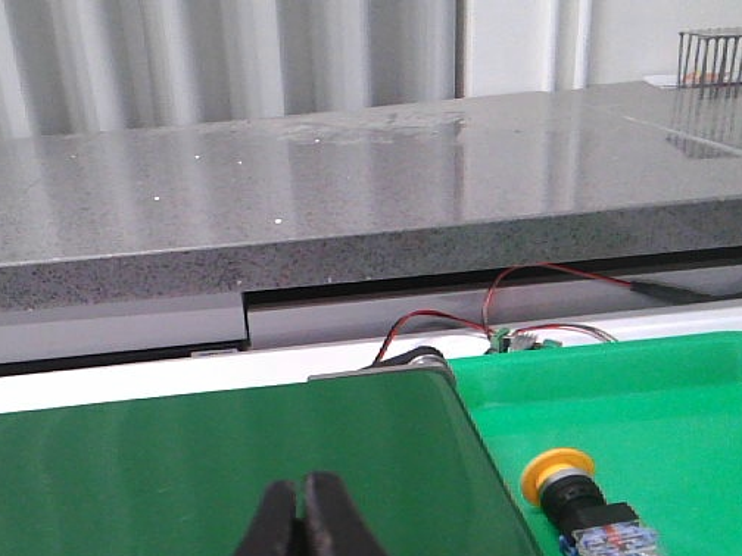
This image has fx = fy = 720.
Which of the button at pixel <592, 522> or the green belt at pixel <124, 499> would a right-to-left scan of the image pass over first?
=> The button
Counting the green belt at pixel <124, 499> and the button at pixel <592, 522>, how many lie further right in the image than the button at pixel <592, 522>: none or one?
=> None
